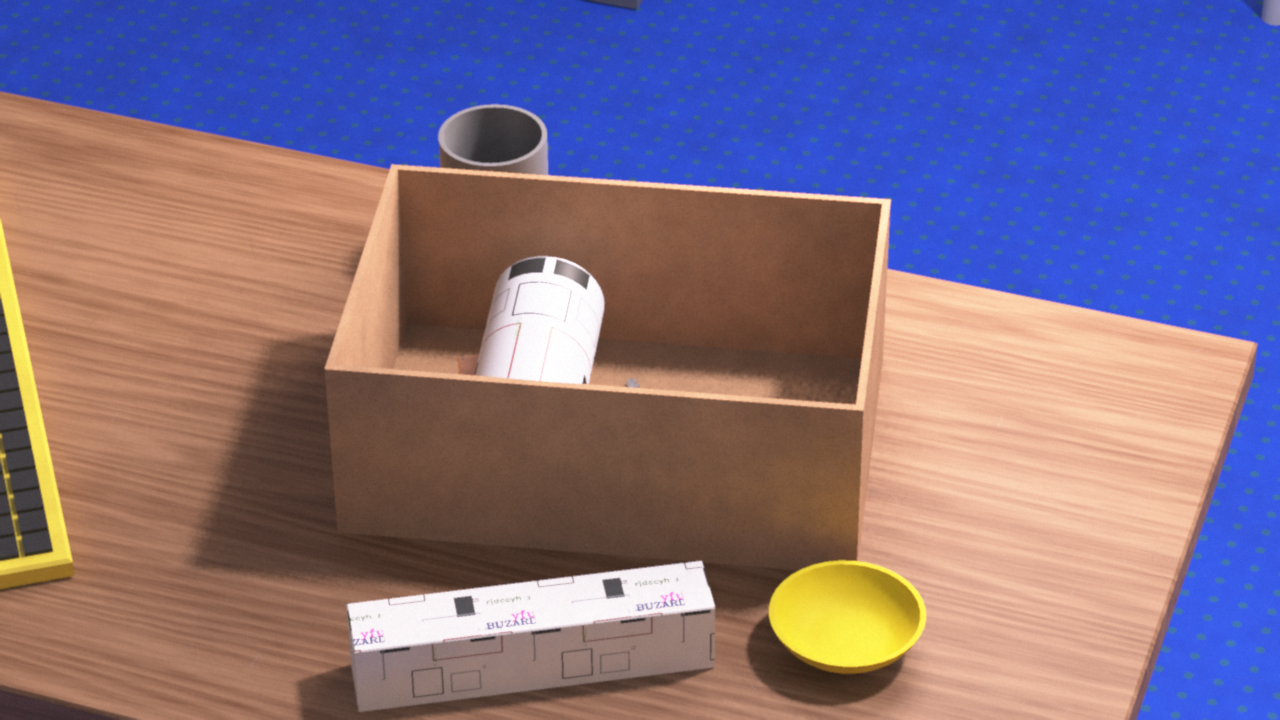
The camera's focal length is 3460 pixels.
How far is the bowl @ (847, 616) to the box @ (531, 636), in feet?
~0.6 ft

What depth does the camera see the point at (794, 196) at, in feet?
About 6.7 ft from the camera.

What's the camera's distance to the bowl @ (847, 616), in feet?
The bowl @ (847, 616) sits about 6.3 ft away.

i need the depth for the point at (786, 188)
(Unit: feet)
Roughly 11.3 ft.

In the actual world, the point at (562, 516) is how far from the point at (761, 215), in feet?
They're about 0.8 ft apart.

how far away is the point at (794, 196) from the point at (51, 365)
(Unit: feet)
Estimated: 1.5 ft.

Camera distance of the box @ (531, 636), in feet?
I'd estimate 6.1 ft.

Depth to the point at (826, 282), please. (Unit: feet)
Looks like 6.8 ft.

